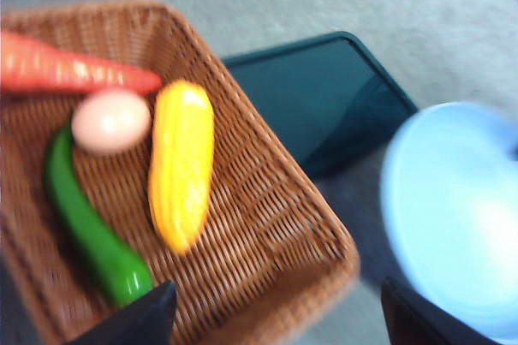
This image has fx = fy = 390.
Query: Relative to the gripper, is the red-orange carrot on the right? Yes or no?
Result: no
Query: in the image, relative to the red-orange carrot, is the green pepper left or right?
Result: right
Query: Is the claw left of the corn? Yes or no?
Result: no
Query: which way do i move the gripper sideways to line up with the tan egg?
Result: left
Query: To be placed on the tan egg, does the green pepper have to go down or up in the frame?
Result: up
